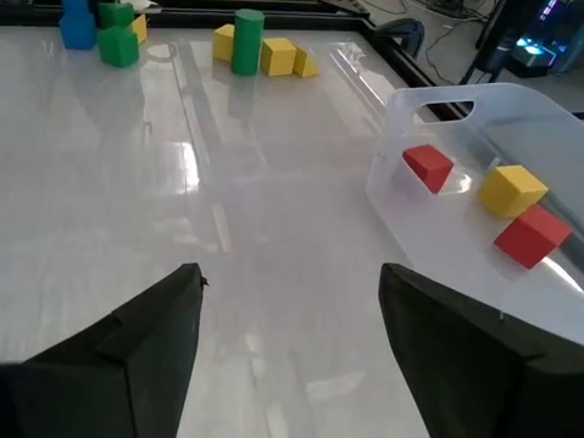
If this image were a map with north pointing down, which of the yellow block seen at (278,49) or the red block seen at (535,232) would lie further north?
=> the red block
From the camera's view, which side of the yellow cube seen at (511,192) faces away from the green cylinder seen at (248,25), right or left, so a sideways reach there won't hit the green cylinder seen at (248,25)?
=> right
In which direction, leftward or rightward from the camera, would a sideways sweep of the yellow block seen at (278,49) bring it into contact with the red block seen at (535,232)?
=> rightward
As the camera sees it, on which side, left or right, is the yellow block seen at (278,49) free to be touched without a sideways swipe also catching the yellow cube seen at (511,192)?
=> left
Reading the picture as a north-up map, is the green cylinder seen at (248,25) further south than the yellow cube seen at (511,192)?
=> no
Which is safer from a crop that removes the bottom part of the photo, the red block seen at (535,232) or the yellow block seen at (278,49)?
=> the yellow block
